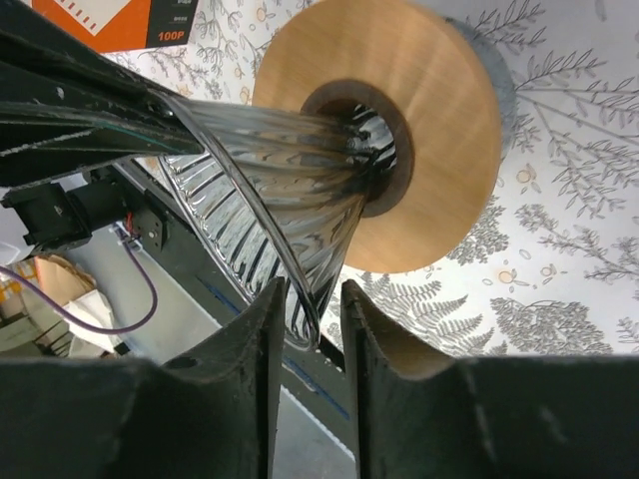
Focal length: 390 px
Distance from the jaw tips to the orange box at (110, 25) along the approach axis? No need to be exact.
23cm
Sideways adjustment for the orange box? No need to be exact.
15cm to the left
